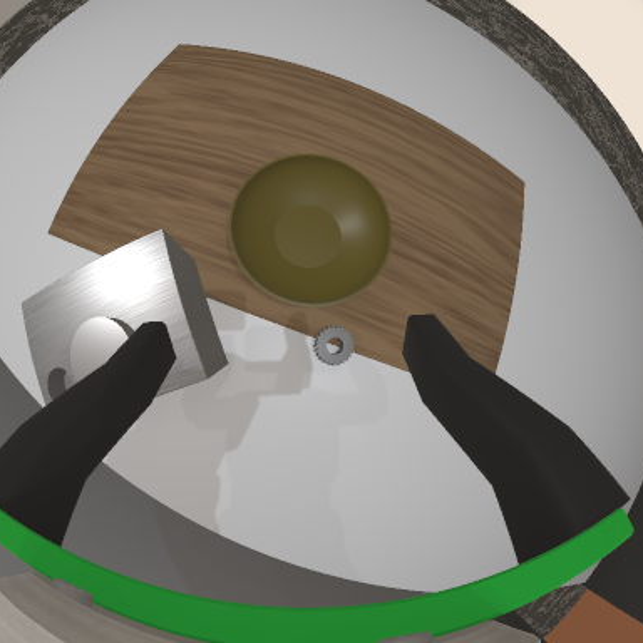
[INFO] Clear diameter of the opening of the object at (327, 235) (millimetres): 121 millimeters
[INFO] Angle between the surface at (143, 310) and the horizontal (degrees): 0 deg
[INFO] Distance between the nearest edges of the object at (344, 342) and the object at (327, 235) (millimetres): 21 millimeters
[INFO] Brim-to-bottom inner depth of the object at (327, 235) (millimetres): 28 millimeters
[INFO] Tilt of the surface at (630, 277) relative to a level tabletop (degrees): 0 deg
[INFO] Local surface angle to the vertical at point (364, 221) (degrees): 55 deg
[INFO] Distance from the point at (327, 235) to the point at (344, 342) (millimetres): 90 millimeters
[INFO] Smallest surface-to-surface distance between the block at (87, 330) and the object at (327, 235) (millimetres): 33 millimeters
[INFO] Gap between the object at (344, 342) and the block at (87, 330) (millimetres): 70 millimeters
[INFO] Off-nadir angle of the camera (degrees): 10 deg
